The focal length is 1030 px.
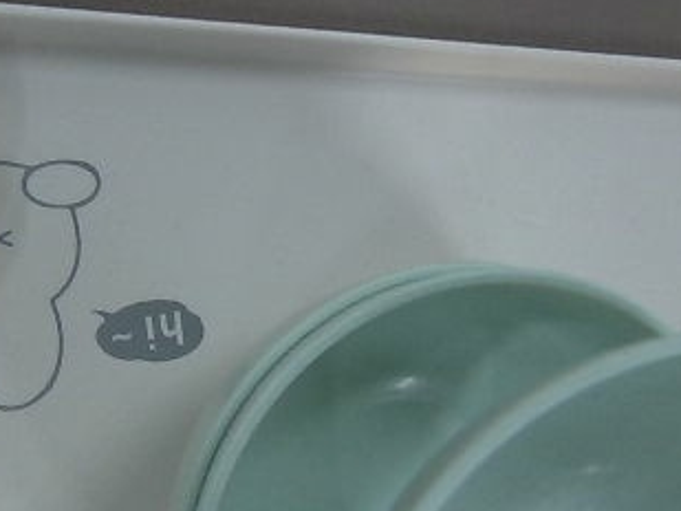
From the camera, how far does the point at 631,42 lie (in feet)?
1.06

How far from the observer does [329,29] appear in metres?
0.28

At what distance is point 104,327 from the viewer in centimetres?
25.8

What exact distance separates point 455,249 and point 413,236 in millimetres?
14

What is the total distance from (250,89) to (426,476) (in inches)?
4.55

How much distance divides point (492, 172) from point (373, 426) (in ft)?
0.27

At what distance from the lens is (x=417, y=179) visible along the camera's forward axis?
0.960 feet

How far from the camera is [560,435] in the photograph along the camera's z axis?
199 mm

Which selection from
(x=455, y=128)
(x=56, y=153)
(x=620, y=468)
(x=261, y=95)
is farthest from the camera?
(x=455, y=128)

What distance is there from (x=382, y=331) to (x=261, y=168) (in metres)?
0.05

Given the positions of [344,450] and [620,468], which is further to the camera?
[344,450]

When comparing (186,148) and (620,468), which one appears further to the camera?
(186,148)

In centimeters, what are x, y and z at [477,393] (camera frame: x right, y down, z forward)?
(3.8, 3.9, 29.4)

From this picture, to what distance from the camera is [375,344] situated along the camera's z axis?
277mm

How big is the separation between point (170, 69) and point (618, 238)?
0.487 ft

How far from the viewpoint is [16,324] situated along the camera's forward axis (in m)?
0.25

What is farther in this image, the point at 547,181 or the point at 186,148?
the point at 547,181

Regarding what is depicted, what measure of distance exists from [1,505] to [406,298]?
0.12 meters

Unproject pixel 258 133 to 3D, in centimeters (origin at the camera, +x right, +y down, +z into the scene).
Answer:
(-2.2, -3.3, 27.2)

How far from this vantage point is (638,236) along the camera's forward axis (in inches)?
12.80

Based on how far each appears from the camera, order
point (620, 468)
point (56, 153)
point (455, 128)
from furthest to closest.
1. point (455, 128)
2. point (56, 153)
3. point (620, 468)

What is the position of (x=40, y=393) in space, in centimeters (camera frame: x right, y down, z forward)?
(-7.5, 3.5, 25.3)

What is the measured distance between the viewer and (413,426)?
0.942 ft
